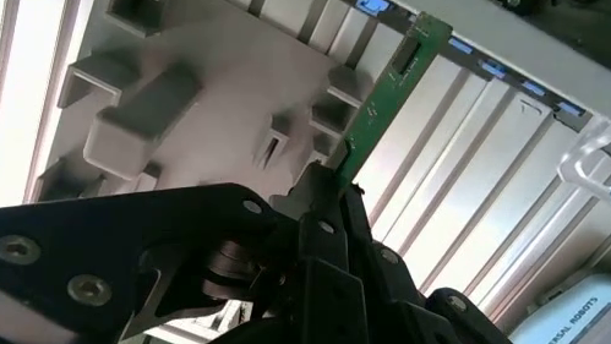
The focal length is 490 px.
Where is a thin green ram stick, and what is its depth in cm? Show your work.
Position in the image: (427, 36)
Edges: (337, 169), (439, 21)
Apparent size = √((439 - 337)² + (169 - 21)²) = 180 px
Actual size ≈ 5.5 cm
Distance from the camera = focal length × actual size / apparent size = 490 × 5.5 / 180 = 15.0 cm
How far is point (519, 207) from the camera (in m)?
0.41
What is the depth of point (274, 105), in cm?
36.8
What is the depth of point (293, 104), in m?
0.37
